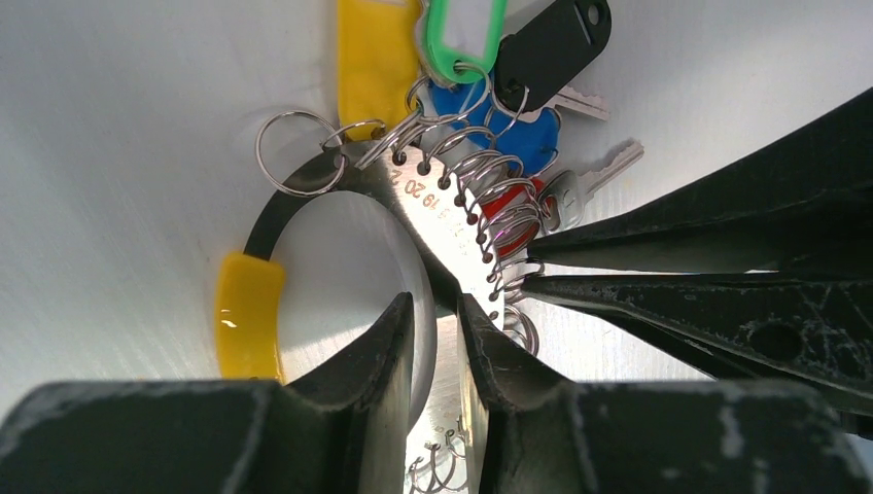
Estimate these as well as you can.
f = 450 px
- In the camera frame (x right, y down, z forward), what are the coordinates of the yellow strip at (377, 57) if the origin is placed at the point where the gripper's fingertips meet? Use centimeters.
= (-1.4, -6.7, -3.5)
